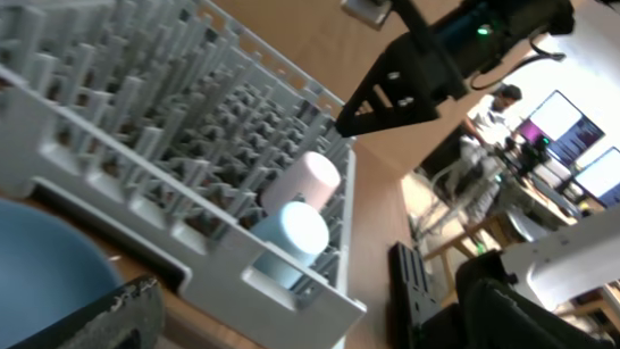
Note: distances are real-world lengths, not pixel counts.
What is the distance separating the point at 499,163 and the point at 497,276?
241.7 cm

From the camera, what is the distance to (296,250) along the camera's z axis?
13.09 inches

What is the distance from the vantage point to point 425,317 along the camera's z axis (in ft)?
1.691

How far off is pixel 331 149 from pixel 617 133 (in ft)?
9.935

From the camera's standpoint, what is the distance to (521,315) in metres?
0.072

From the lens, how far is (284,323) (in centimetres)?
33.7

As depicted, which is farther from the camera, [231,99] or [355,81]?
[355,81]

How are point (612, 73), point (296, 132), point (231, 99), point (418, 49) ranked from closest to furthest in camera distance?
point (418, 49) → point (231, 99) → point (296, 132) → point (612, 73)

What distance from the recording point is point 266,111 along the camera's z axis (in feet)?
2.257

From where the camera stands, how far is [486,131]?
291.1 cm

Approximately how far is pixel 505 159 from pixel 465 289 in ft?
7.863

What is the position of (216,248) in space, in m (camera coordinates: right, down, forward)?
(-0.078, 0.061, 0.310)

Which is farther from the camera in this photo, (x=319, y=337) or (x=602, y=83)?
(x=602, y=83)

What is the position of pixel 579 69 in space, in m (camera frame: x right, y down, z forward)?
(1.942, -0.753, 2.583)

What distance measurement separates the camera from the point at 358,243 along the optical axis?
0.599m

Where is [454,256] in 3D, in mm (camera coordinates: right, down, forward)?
(846, 476, 2147)

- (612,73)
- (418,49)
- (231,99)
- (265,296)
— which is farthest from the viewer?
(612,73)

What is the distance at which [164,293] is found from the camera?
0.331m

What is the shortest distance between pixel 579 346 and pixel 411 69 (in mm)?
233

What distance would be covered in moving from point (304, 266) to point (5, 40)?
37.7 centimetres

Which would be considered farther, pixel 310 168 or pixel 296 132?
pixel 296 132

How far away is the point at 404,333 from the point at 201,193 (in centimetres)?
31.6

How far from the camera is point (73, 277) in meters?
0.264
